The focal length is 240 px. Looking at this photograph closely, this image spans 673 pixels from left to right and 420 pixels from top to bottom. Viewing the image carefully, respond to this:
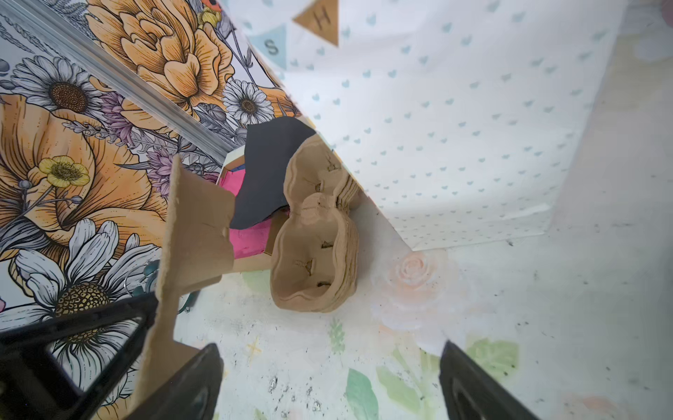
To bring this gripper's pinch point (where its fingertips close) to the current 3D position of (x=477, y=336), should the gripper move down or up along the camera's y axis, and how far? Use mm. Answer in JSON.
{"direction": "down", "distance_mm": 38}

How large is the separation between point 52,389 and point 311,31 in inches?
8.72

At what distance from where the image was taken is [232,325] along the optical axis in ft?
1.240

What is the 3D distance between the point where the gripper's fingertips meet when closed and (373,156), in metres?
0.101

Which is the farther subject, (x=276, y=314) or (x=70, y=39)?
(x=70, y=39)

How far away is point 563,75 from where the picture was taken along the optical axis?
0.088 meters

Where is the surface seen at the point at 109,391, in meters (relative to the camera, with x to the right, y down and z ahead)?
(-0.112, 0.081, 0.119)

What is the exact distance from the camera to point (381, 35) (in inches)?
3.33

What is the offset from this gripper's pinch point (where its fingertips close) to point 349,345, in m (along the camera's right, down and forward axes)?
(0.022, 0.075, 0.161)

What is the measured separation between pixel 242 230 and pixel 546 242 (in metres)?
0.388

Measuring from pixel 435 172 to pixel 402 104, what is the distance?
0.170ft

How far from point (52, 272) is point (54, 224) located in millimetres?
84

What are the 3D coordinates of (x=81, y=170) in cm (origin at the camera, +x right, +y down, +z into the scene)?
(-49.9, -9.9, 47.4)

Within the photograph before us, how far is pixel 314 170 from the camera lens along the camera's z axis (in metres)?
0.349

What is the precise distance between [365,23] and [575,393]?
239mm

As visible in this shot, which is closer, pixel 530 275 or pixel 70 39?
pixel 530 275

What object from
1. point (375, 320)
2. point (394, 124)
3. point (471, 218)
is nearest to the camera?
point (394, 124)

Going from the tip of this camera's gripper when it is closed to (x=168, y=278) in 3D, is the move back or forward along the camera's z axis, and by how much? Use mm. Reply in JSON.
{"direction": "forward", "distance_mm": 43}

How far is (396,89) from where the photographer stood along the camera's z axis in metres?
0.102

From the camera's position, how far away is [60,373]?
0.139 meters

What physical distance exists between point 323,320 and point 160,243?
496 millimetres

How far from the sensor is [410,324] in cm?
22.9

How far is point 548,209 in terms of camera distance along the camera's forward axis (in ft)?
0.517

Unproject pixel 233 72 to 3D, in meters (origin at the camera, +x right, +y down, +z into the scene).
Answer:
(-0.202, -0.295, 0.496)

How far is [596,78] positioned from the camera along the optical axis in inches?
3.43

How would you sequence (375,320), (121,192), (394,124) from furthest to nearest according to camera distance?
(121,192)
(375,320)
(394,124)
